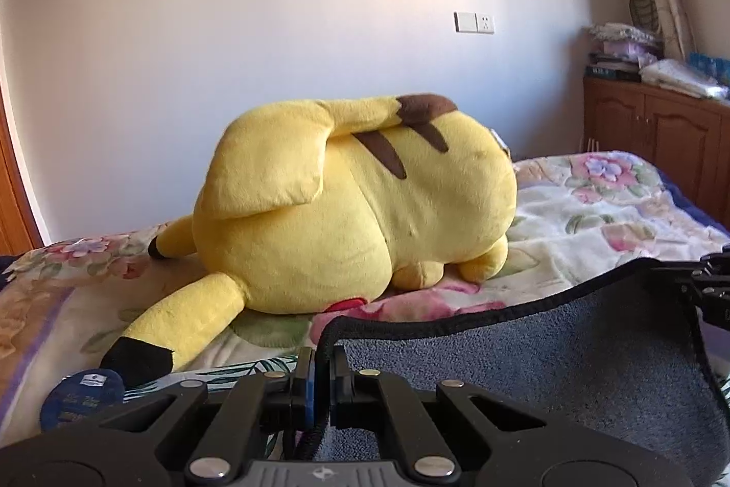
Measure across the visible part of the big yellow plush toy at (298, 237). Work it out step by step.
Physical size ≈ 22.0 cm
Edge pixels: (259, 106), (321, 311)
Size in pixels = √((321 - 259)² + (311 - 106)²) = 214 px
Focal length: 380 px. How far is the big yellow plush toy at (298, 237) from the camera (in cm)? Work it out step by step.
Depth = focal length · physical size / size in pixels = 380 · 22.0 / 214 = 39.1 cm
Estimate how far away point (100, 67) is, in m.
1.084
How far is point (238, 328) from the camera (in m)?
0.375
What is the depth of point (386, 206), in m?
0.390
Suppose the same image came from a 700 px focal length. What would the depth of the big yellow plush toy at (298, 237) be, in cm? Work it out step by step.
Depth = focal length · physical size / size in pixels = 700 · 22.0 / 214 = 72.0 cm
